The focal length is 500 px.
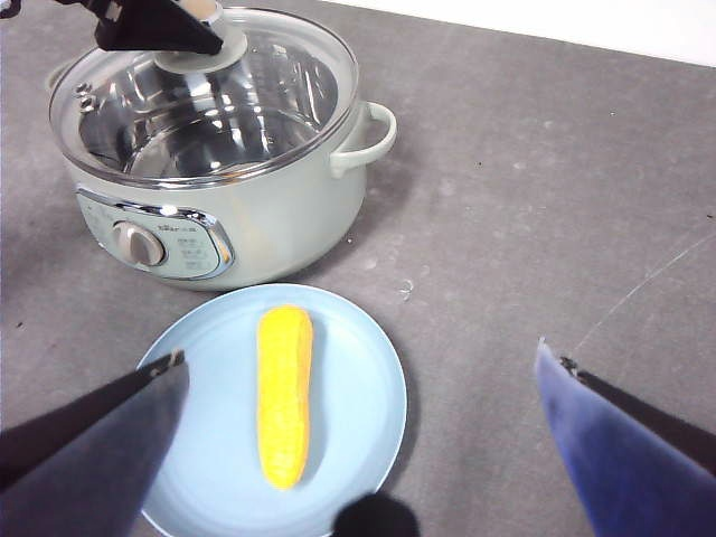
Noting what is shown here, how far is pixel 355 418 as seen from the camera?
362mm

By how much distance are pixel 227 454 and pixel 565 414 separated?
0.286 m

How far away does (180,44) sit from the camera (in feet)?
1.159

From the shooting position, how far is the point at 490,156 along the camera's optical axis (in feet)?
1.787

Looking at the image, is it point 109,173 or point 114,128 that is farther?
point 114,128

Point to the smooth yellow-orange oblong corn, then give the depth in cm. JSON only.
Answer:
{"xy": [284, 396], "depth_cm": 33.9}

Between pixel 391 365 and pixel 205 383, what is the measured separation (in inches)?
5.51

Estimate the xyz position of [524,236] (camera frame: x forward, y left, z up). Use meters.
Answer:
(0.474, -0.147, 0.028)

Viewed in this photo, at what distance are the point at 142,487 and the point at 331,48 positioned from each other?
39.4 centimetres

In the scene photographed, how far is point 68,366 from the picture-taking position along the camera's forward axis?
39.9 centimetres

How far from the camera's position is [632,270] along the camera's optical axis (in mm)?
445

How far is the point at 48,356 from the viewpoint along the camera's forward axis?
1.327 ft

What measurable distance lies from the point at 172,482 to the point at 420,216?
307mm

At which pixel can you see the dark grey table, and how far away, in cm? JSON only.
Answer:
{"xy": [536, 201], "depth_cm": 50.0}

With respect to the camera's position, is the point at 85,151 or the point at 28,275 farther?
the point at 28,275

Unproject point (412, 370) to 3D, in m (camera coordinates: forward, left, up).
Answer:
(0.392, -0.035, -0.081)

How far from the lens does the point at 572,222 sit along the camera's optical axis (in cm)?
48.3

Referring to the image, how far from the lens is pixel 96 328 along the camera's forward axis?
1.380 ft

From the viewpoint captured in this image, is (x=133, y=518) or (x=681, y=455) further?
(x=133, y=518)
